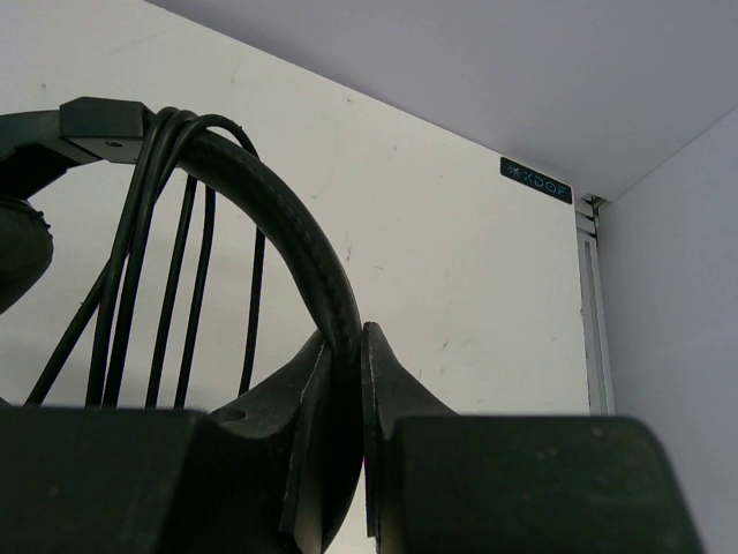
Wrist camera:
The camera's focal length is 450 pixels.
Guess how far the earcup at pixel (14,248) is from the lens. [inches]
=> 5.4 inches
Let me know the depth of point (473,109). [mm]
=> 550 millimeters
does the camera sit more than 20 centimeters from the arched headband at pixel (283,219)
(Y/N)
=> N
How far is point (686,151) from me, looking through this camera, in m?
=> 0.534 meters
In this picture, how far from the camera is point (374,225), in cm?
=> 46.6 centimeters
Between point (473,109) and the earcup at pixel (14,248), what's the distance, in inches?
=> 20.3 inches
